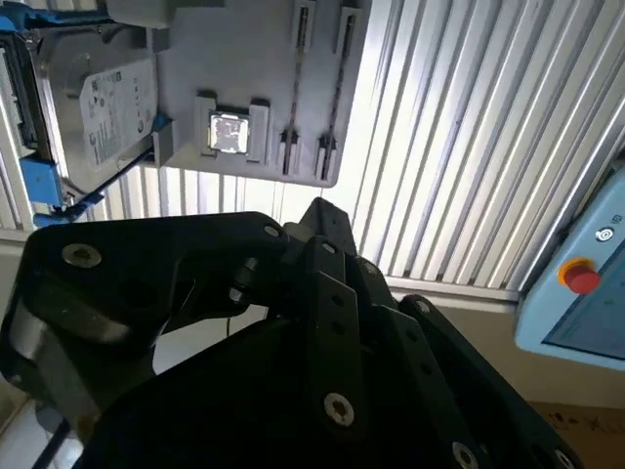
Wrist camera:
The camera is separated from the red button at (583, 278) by 39 cm.
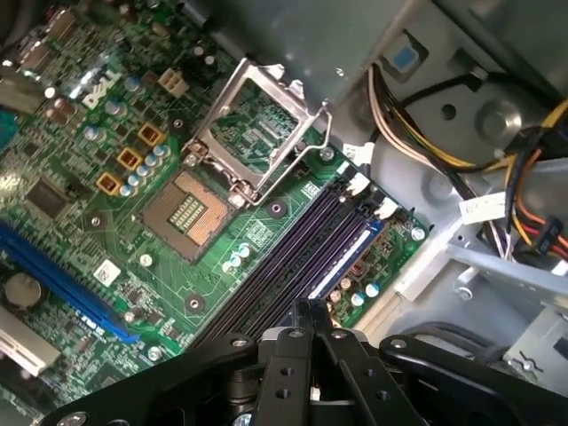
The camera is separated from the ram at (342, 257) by 20 cm.
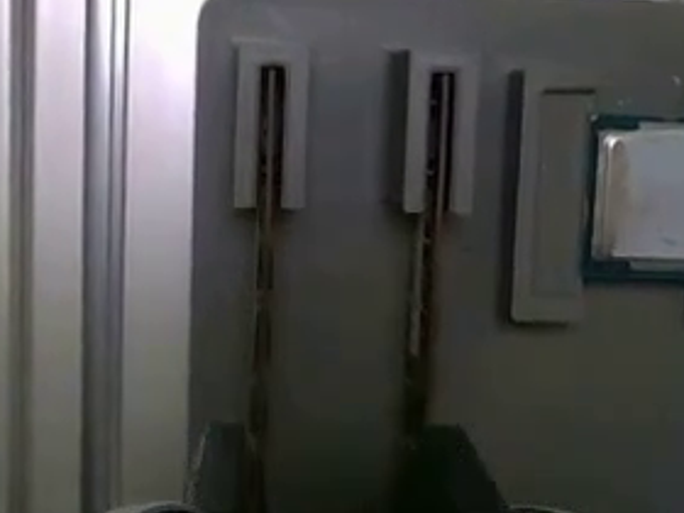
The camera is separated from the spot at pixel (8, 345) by 23 cm.
